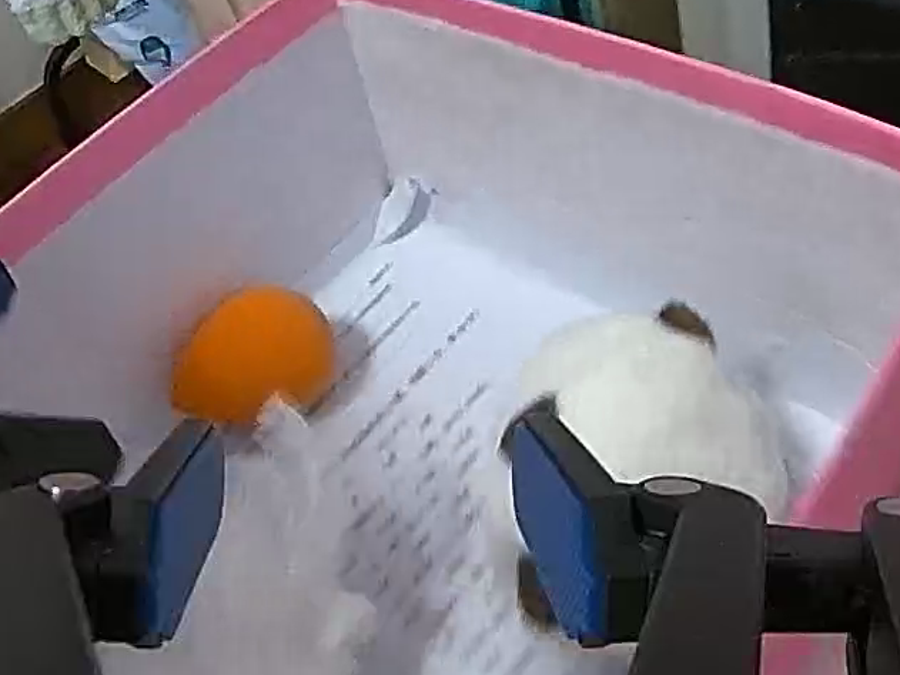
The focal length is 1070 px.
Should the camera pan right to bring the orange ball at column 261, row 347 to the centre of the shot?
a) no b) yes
a
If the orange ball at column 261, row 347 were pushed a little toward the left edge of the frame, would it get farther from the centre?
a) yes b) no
a
